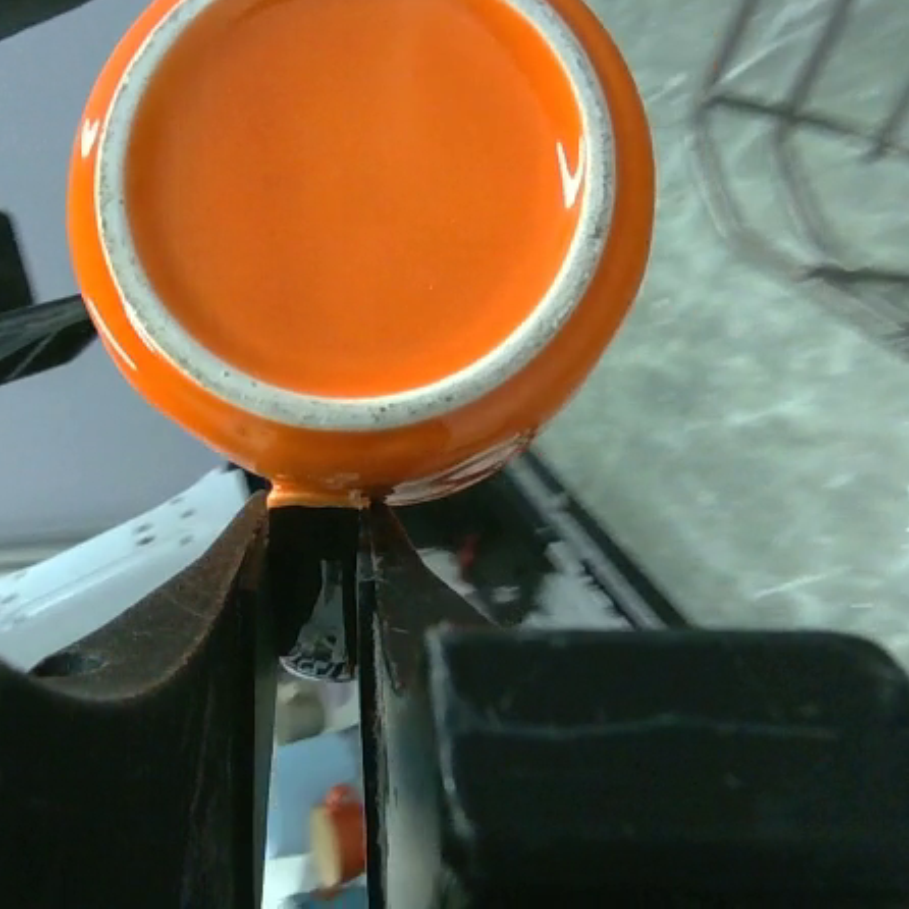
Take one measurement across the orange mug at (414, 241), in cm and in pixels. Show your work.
True span ≈ 7.5 cm
Opposite edges: (142, 17), (581, 378)
Apparent span = √((581 - 142)² + (378 - 17)²) = 568 px
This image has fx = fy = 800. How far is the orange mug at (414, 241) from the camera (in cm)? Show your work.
Distance = focal length × true span / apparent span = 800 × 7.5 / 568 = 10.6 cm
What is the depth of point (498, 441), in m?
0.104
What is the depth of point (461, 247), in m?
0.104
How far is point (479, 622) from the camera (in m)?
0.085
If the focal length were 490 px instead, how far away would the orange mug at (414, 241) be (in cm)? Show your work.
Distance = focal length × true span / apparent span = 490 × 7.5 / 568 = 6.5 cm
